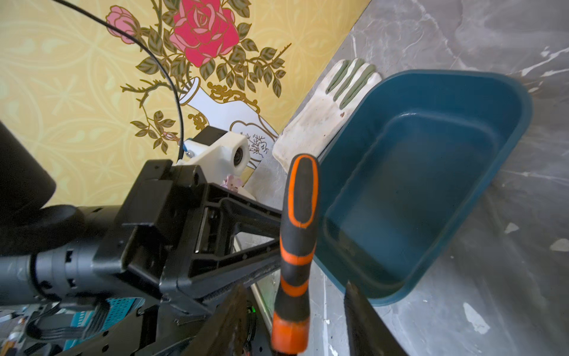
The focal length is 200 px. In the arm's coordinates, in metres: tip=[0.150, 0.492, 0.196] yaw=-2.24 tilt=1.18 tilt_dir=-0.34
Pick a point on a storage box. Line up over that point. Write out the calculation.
Storage box: at (415, 190)
Spot straight below the gripper: (398, 312)
Offset right in the image ≈ 0.056 m
Offset up in the image ≈ 0.118 m
Image right, in the arm's axes = (cos(yaw), sin(yaw)) = (cos(-2.24), sin(-2.24)) = (-0.620, -0.784)
Image up, in the arm's axes = (-sin(yaw), cos(yaw)) = (0.784, -0.620)
Move = offset right · image right + offset up · image up = 0.056 · (-0.620, -0.784) + 0.118 · (0.784, -0.620) = (0.058, -0.117) m
New position = tip + move = (0.150, 0.492) + (0.058, -0.117) = (0.208, 0.375) m
Length of the move = √(0.058² + (-0.117)²) = 0.131 m
Lined up before the move (within 0.02 m)? 0.131 ≥ 0.02, so no
